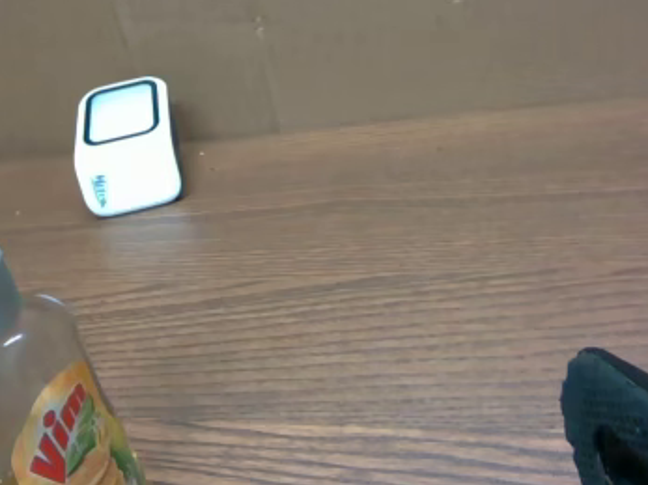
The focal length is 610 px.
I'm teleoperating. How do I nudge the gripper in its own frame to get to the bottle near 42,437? Left 81 millimeters; down 104 millimeters; forward 76 millimeters.
